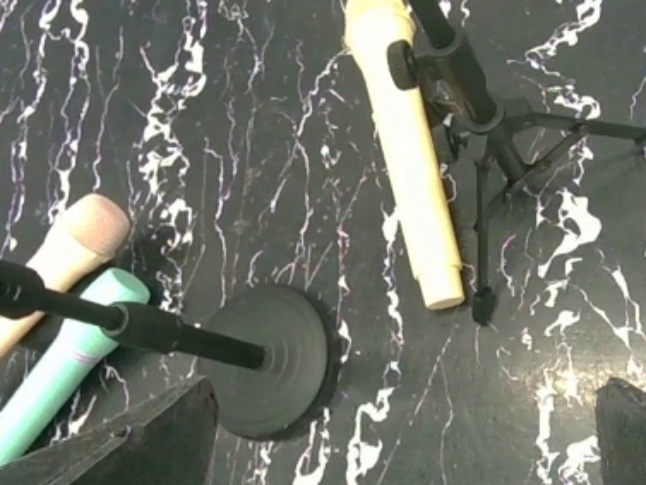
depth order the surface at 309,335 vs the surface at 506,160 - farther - The surface at 309,335.
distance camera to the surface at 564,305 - 39 centimetres.
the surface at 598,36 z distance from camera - 44 centimetres.
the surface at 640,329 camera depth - 37 centimetres.
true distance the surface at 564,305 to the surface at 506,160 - 9 centimetres.
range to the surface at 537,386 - 39 centimetres.
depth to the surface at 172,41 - 62 centimetres.
